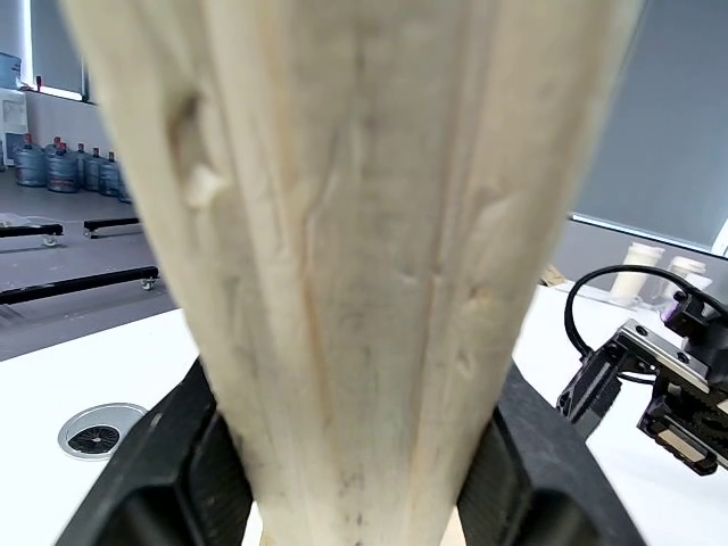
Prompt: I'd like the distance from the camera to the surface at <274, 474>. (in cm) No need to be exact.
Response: About 7 cm.

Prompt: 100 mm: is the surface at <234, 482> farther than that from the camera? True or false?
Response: False.

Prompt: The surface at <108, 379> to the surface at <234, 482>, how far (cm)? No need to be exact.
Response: I get 32 cm.

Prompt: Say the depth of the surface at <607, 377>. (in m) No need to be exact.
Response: Approximately 0.19 m.

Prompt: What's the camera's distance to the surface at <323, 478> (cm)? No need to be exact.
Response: About 6 cm from the camera.

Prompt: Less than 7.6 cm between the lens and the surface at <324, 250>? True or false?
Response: True.

